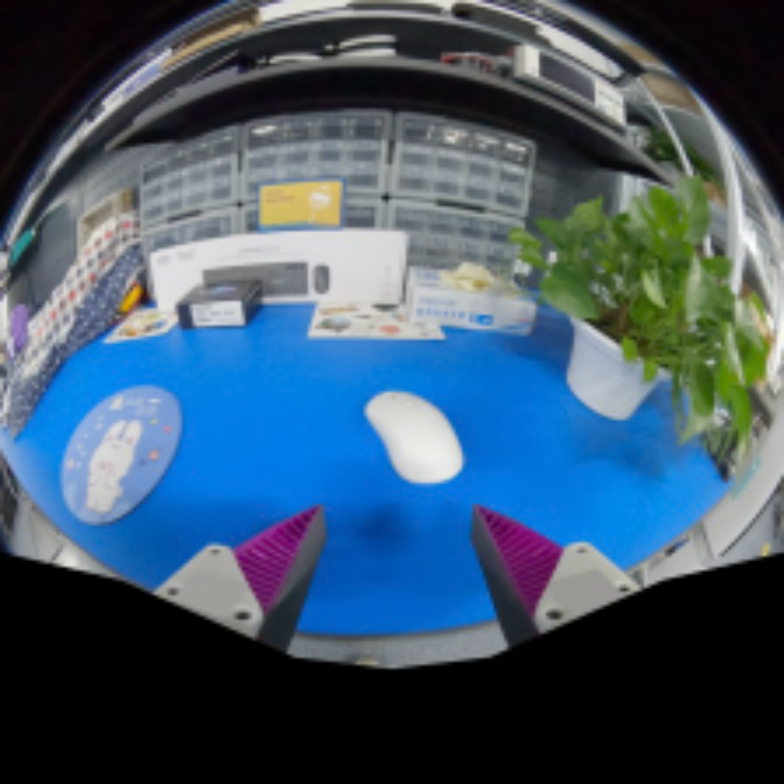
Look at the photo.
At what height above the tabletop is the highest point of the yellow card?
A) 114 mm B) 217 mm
B

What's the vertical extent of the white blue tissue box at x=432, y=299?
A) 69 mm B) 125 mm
A

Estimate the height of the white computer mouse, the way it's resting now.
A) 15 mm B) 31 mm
B

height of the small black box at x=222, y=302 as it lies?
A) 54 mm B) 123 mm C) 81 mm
A

